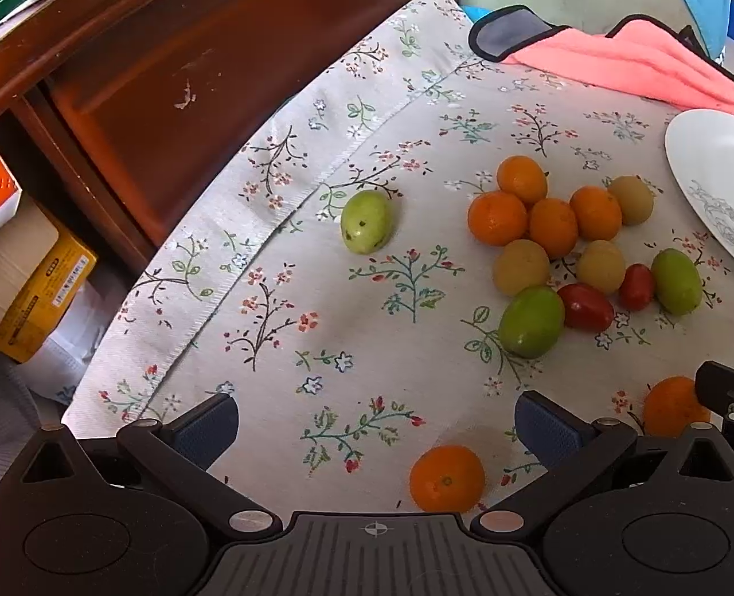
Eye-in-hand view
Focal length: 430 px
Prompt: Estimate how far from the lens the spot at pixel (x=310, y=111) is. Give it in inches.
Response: 10.6 in

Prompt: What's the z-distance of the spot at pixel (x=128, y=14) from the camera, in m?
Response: 0.141 m

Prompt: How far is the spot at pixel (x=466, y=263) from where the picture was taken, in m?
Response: 0.221 m

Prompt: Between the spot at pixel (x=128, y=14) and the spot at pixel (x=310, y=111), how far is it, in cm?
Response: 14.6 cm

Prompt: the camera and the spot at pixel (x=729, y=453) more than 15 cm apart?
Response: no

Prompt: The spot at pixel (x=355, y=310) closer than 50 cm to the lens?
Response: yes

